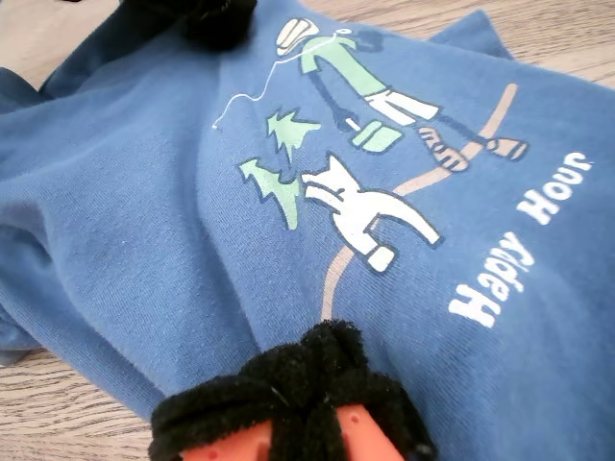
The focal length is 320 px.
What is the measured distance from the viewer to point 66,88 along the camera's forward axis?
9.18 inches

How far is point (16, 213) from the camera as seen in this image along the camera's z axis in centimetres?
17.2

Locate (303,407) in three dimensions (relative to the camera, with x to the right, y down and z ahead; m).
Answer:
(0.006, 0.045, 0.084)

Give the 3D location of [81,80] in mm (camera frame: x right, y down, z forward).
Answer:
(-142, -107, 234)

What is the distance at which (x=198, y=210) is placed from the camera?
0.161 metres

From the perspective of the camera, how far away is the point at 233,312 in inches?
5.36

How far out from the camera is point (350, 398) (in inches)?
3.34

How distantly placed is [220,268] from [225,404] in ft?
0.239

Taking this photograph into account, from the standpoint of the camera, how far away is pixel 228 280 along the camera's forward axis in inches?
5.64

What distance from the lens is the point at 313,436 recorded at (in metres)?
0.076

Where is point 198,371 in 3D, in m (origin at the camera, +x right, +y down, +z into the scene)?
(-0.030, 0.052, 0.121)

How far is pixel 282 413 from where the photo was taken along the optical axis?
81mm

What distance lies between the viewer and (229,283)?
0.468 ft
